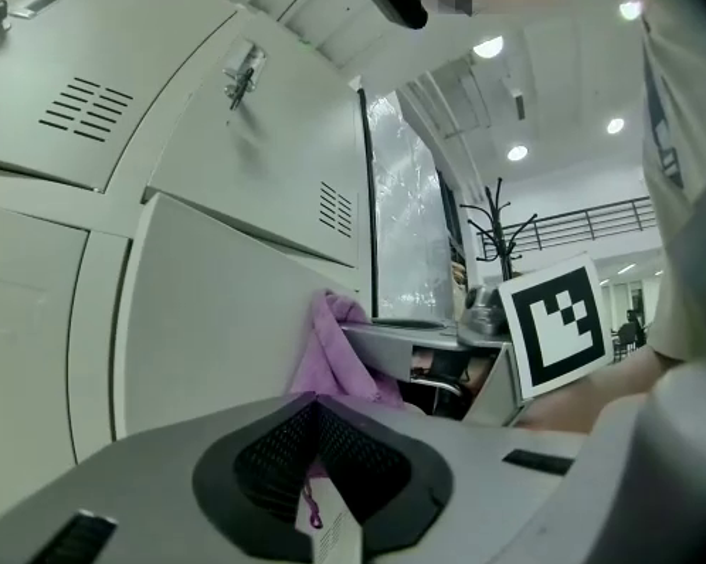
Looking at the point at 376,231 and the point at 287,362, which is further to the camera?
the point at 376,231

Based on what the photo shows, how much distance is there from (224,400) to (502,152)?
19.629 feet

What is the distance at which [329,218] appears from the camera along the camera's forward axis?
26.3 centimetres

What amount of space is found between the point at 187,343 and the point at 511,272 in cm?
119.4

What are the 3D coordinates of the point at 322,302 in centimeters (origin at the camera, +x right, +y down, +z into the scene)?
(-2.5, 1.7, 17.6)

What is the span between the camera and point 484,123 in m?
3.442

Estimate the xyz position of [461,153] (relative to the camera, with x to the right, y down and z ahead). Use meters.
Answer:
(2.403, -2.742, 4.094)

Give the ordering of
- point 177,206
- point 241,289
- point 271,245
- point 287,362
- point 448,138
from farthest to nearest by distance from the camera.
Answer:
point 448,138
point 271,245
point 287,362
point 241,289
point 177,206

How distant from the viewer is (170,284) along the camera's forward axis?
6.8 cm

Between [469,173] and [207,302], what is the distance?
598.0 cm

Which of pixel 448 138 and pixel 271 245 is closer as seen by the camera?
pixel 271 245

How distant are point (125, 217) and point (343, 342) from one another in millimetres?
190

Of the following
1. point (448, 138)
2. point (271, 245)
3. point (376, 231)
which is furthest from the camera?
point (448, 138)

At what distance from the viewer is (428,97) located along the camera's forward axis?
115.25 inches

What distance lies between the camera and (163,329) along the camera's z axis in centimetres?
6.3

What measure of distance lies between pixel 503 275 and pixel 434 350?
1071mm

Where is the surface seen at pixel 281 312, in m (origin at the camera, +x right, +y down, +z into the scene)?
(-0.048, 0.021, 0.137)

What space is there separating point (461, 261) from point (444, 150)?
2288 millimetres

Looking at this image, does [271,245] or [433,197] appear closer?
[271,245]

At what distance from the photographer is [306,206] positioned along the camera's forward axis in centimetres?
23.0

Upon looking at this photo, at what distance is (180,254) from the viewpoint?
0.073 meters

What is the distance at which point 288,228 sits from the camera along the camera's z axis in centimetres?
20.4

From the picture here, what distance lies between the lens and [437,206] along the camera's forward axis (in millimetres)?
654
